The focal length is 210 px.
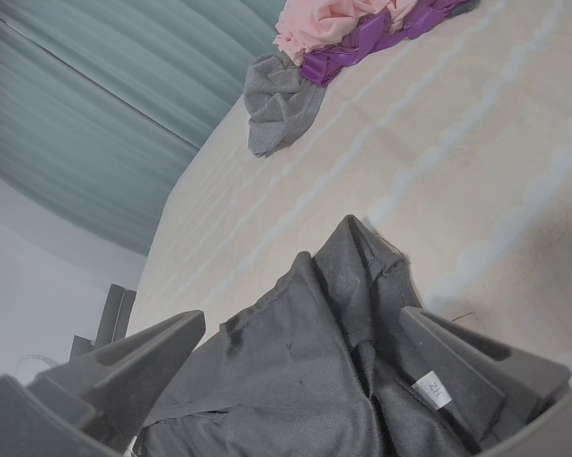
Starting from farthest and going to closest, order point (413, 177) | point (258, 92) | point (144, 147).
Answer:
point (144, 147) → point (258, 92) → point (413, 177)

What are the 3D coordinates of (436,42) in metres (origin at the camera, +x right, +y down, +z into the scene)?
(0.180, -0.221, 0.163)

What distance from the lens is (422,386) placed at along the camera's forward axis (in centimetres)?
8.9

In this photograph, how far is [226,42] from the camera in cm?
104.5

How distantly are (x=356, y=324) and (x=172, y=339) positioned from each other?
0.098m

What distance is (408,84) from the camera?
0.178 meters

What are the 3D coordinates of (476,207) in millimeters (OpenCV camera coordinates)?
(116, -10, 102)

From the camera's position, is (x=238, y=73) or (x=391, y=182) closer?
(x=391, y=182)

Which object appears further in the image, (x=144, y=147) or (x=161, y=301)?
(x=144, y=147)

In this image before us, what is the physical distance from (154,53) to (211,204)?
1.385m

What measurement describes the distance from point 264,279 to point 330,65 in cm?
35.2

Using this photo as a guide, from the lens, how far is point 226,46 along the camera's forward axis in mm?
1063

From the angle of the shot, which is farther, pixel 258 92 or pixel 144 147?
pixel 144 147

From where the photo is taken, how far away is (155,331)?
70 mm

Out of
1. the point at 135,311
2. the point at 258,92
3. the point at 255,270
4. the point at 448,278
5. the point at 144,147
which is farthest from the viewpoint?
the point at 144,147

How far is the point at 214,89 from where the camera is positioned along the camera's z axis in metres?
1.253

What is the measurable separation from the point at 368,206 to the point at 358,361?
11.4cm

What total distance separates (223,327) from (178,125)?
1625 mm

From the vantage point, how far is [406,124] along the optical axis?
0.165 metres

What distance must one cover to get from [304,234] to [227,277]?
141mm

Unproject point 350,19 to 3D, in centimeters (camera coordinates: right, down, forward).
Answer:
(9.6, -31.6, 22.6)

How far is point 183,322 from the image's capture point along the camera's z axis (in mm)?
81

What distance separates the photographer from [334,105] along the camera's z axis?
26.9cm
